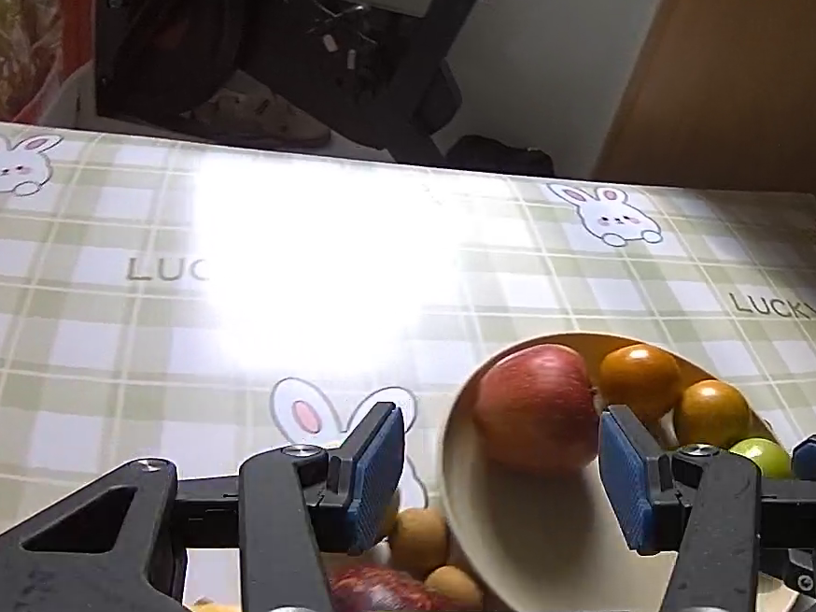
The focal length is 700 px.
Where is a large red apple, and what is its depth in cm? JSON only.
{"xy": [535, 414], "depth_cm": 30.3}
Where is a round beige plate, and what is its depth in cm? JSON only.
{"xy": [540, 540], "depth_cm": 30.5}
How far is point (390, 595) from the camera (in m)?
0.213
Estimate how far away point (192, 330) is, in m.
0.348
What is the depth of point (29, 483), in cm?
24.8
